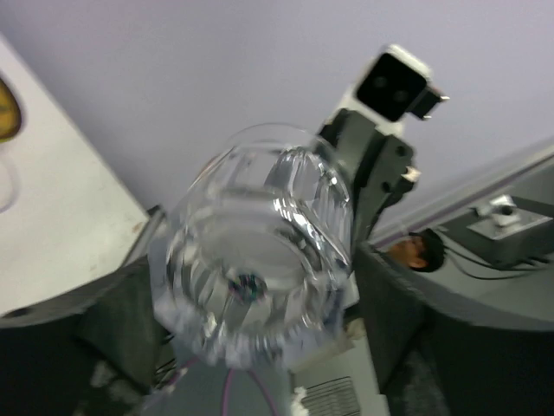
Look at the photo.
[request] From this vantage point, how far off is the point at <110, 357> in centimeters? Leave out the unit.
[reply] 9.6
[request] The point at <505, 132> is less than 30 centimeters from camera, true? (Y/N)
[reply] N
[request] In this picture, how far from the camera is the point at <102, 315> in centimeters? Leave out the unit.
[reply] 9.2
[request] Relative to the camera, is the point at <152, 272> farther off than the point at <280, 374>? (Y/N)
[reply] N
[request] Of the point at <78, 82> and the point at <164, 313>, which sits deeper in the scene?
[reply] point at <78, 82>
